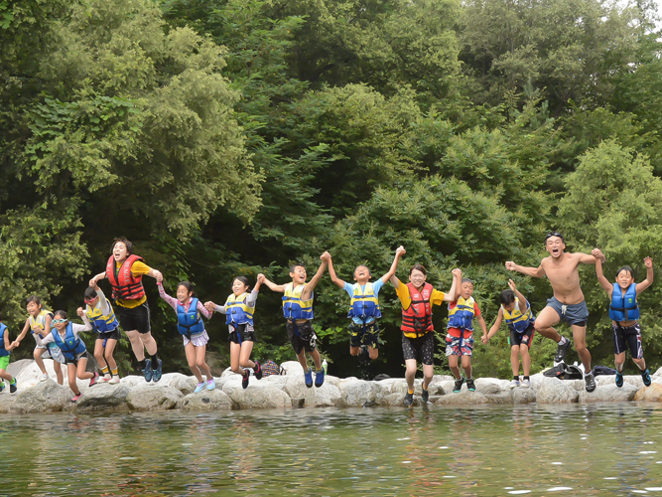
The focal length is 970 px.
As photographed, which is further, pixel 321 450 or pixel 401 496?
pixel 321 450

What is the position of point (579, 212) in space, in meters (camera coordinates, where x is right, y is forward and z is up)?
(9.09, 35.97, 1.33)

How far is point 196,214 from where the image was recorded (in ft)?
86.6

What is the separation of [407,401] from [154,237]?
47.5 feet

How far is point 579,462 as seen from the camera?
838 centimetres

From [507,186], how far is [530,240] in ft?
7.72

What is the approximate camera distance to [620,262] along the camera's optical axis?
33.7 meters

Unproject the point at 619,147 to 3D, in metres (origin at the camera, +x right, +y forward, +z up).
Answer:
(10.67, 36.29, 3.72)

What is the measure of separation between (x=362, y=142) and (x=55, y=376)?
629 inches

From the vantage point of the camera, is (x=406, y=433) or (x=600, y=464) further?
(x=406, y=433)

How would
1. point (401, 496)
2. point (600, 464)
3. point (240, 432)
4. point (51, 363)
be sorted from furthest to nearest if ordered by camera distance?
point (51, 363)
point (240, 432)
point (600, 464)
point (401, 496)

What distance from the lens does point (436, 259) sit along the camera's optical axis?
31801mm

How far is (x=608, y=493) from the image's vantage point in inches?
267

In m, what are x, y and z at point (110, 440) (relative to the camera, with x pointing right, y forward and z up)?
(-2.54, 11.17, -2.22)

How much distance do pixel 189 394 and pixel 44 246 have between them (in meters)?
9.46

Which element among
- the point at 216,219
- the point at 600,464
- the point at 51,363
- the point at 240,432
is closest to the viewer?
the point at 600,464

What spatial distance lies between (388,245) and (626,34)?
19891mm

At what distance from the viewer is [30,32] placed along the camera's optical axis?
24197mm

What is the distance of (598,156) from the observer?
118ft

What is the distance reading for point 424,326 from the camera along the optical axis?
14946mm

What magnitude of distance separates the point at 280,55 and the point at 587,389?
901 inches

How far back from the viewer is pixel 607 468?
7.98 metres
